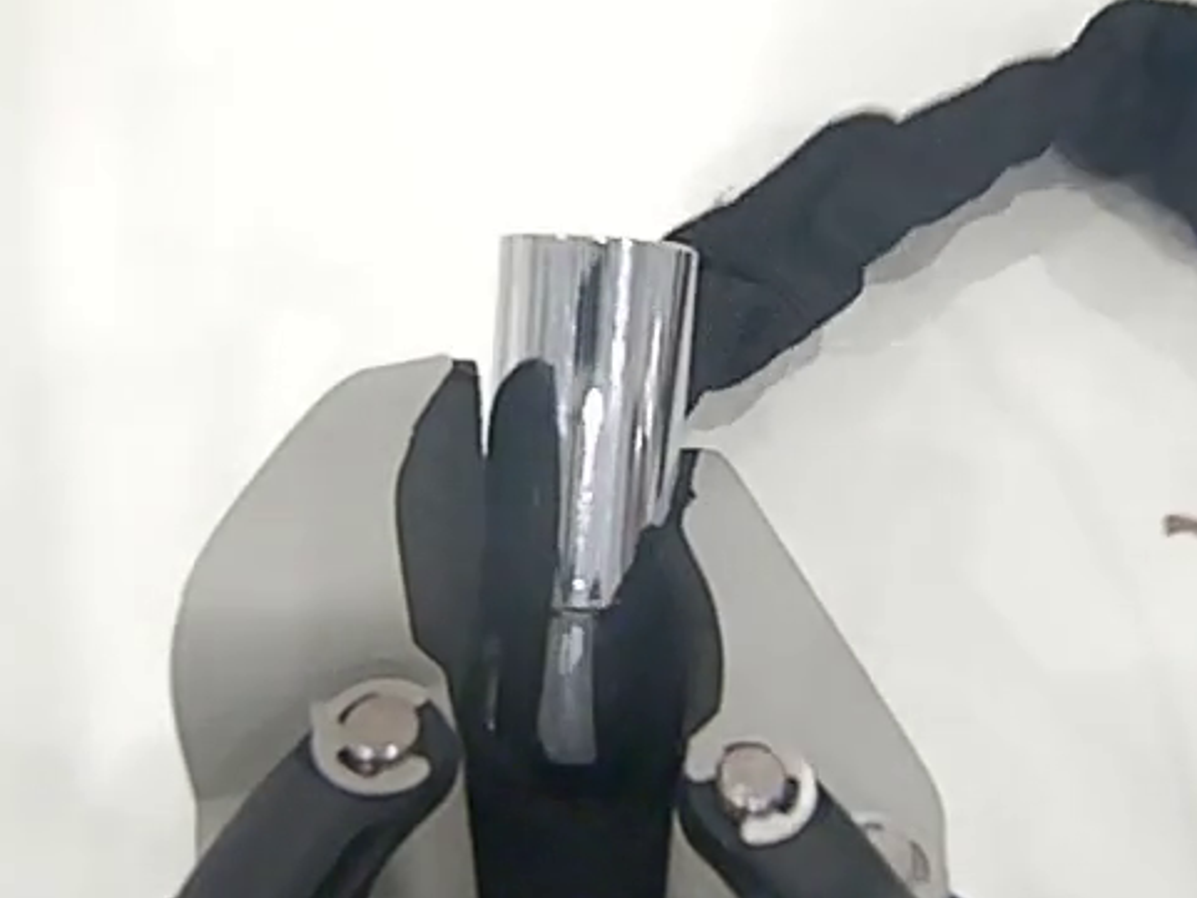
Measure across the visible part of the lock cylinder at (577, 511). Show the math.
Physical size ≈ 5.0 cm
Edges: (559, 757), (599, 236)
Apparent size = √((599 − 559)² + (757 − 236)²) = 523 px
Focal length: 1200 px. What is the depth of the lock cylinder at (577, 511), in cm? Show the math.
Depth = focal length × physical size / apparent size = 1200 × 5.0 / 523 = 11.5 cm
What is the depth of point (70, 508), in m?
0.180
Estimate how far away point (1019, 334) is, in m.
0.190
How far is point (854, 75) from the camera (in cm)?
20.6
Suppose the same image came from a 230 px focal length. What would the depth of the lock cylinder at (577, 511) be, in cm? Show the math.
Depth = focal length × physical size / apparent size = 230 × 5.0 / 523 = 2.2 cm
